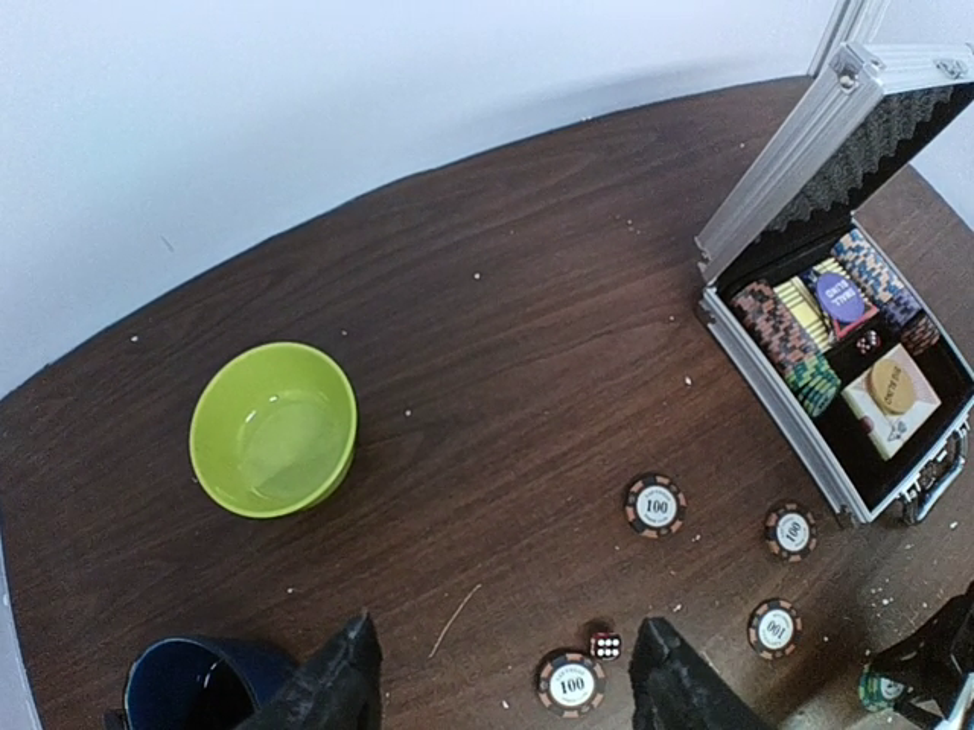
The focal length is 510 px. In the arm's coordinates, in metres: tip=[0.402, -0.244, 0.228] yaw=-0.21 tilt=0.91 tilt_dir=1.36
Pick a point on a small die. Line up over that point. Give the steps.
Small die: at (604, 645)
Going straight down, the gripper lands at: (505, 636)
Gap right in the picture ≈ 0.059 m
Gap up in the picture ≈ -0.008 m
Picture right, in the arm's axes = (cos(yaw), sin(yaw)) = (cos(-0.21), sin(-0.21)) = (0.978, -0.208)
Picture up, in the arm's axes = (-sin(yaw), cos(yaw)) = (0.208, 0.978)
Move = gap right · picture right + gap up · picture up = 0.059 · (0.978, -0.208) + (-0.008) · (0.208, 0.978) = (0.056, -0.020) m
New position = tip + move = (0.402, -0.244) + (0.056, -0.020) = (0.458, -0.264) m
Length of the move = √(0.056² + (-0.020)²) = 0.059 m
Lined up before the move (within 0.02 m)? 0.059 ≥ 0.02, so no
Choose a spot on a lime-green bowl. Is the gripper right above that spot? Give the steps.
Lime-green bowl: at (274, 429)
Going straight down, the gripper lands at: (505, 636)
Gap right in the picture ≈ -0.159 m
Gap up in the picture ≈ 0.126 m
Picture right, in the arm's axes = (cos(yaw), sin(yaw)) = (cos(-0.21), sin(-0.21)) = (0.978, -0.208)
Picture up, in the arm's axes = (-sin(yaw), cos(yaw)) = (0.208, 0.978)
Move = gap right · picture right + gap up · picture up = -0.159 · (0.978, -0.208) + 0.126 · (0.208, 0.978) = (-0.129, 0.156) m
New position = tip + move = (0.402, -0.244) + (-0.129, 0.156) = (0.273, -0.088) m
Length of the move = √((-0.129)² + 0.156²) = 0.202 m
Lined up (within 0.02 m)? 0.202 ≥ 0.02, so no
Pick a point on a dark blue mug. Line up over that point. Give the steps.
Dark blue mug: at (190, 685)
Going straight down, the gripper lands at: (505, 636)
Gap right in the picture ≈ -0.190 m
Gap up in the picture ≈ -0.052 m
Picture right, in the arm's axes = (cos(yaw), sin(yaw)) = (cos(-0.21), sin(-0.21)) = (0.978, -0.208)
Picture up, in the arm's axes = (-sin(yaw), cos(yaw)) = (0.208, 0.978)
Move = gap right · picture right + gap up · picture up = -0.190 · (0.978, -0.208) + (-0.052) · (0.208, 0.978) = (-0.197, -0.011) m
New position = tip + move = (0.402, -0.244) + (-0.197, -0.011) = (0.205, -0.255) m
Length of the move = √((-0.197)² + (-0.011)²) = 0.197 m
Lined up before the move (within 0.02 m)? 0.197 ≥ 0.02, so no
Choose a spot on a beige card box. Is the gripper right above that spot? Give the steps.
Beige card box: at (889, 399)
Going straight down, the gripper lands at: (505, 636)
Gap right in the picture ≈ 0.293 m
Gap up in the picture ≈ 0.140 m
Picture right, in the arm's axes = (cos(yaw), sin(yaw)) = (cos(-0.21), sin(-0.21)) = (0.978, -0.208)
Picture up, in the arm's axes = (-sin(yaw), cos(yaw)) = (0.208, 0.978)
Move = gap right · picture right + gap up · picture up = 0.293 · (0.978, -0.208) + 0.140 · (0.208, 0.978) = (0.316, 0.076) m
New position = tip + move = (0.402, -0.244) + (0.316, 0.076) = (0.718, -0.168) m
Length of the move = √(0.316² + 0.076²) = 0.325 m
Lined up (within 0.02 m)? 0.325 ≥ 0.02, so no
